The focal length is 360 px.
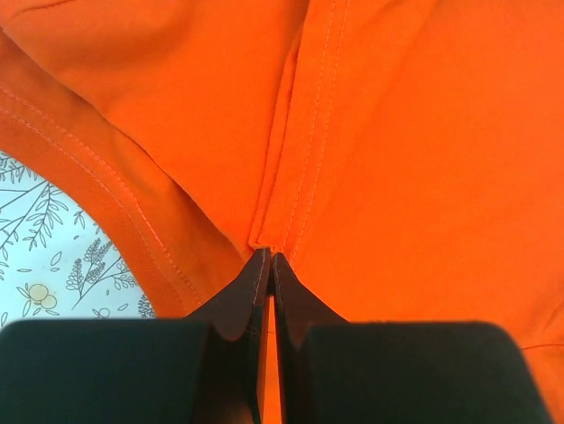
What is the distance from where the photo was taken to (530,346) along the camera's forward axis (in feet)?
0.77

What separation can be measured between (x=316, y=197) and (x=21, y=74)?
0.524ft

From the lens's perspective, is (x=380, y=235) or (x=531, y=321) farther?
(x=531, y=321)

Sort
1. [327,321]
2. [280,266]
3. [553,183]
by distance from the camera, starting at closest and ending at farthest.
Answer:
[327,321]
[280,266]
[553,183]

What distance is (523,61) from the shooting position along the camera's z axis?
206 millimetres

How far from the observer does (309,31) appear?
0.18 meters

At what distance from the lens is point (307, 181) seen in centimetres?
18.5

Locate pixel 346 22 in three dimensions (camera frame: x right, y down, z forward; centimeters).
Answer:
(3.2, -9.5, 17.8)

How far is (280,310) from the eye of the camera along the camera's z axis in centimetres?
8.7

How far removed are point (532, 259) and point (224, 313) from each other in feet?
0.74

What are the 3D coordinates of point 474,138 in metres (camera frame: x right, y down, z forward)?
(0.112, -0.043, 0.209)

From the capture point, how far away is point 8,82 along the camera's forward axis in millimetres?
169

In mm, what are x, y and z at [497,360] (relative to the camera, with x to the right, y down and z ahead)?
(19, 13, 31)

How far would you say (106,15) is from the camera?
0.16m

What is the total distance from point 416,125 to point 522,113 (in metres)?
0.07

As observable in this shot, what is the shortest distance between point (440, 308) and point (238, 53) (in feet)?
0.62

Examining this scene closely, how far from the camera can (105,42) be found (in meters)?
0.16

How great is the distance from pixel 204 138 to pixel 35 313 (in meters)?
0.14

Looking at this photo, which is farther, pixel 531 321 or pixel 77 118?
pixel 531 321

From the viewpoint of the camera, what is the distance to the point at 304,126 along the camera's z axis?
183 mm

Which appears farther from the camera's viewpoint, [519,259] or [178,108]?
[519,259]

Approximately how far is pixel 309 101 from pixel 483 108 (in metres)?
0.10

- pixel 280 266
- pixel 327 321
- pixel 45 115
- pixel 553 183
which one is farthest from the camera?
pixel 553 183
